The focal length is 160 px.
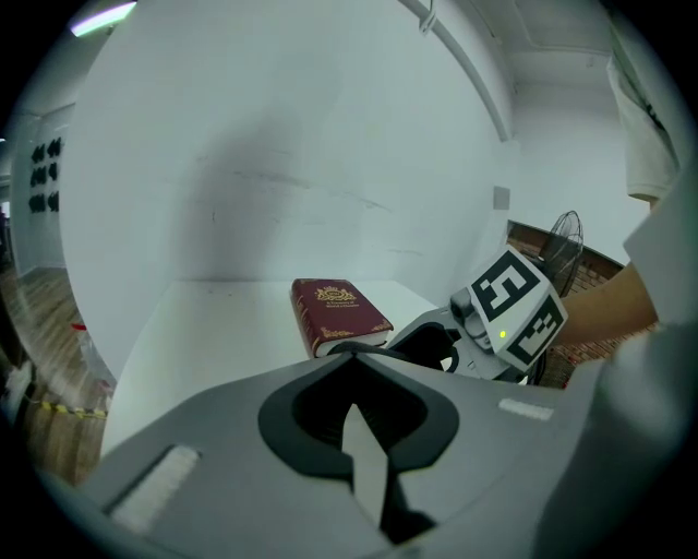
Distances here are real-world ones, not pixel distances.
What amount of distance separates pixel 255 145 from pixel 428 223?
2.377ft

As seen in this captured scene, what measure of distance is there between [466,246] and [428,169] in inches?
28.91

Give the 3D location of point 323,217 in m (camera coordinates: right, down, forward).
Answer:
(-0.077, -0.174, 0.460)

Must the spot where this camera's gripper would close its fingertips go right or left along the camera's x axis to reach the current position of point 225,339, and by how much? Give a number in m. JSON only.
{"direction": "left", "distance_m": 0.216}

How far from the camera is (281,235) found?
16.51 inches

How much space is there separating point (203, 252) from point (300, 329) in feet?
1.03

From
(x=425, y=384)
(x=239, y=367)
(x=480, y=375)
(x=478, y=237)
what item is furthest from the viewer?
(x=478, y=237)

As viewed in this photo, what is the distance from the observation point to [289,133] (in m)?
0.32

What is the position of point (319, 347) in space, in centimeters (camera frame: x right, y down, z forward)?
(-4.7, 10.8, 23.9)

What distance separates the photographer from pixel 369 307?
0.36m

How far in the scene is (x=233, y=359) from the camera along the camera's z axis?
200 millimetres

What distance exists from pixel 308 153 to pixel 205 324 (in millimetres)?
454

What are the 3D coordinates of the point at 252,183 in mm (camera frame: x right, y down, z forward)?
(-234, -225, 330)

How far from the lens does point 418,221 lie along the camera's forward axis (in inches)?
26.29

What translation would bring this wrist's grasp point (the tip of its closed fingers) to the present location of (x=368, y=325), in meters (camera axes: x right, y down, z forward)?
(0.026, 0.036, 0.186)

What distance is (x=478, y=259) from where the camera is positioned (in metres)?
1.28

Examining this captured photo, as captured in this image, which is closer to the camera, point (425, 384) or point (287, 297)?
point (425, 384)

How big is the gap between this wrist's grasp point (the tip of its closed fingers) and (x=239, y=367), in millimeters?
201

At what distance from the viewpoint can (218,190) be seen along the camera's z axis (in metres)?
0.29

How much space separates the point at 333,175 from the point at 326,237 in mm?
183

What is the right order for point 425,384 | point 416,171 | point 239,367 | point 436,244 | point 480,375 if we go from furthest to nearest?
1. point 436,244
2. point 416,171
3. point 239,367
4. point 480,375
5. point 425,384

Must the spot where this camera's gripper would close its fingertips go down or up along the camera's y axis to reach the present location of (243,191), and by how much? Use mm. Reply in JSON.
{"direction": "up", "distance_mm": 259}

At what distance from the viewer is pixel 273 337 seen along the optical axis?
0.27 m

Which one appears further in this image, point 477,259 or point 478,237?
point 477,259

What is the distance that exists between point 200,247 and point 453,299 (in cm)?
51.1

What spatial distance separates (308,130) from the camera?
33.3cm

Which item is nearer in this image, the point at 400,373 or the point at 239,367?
the point at 400,373
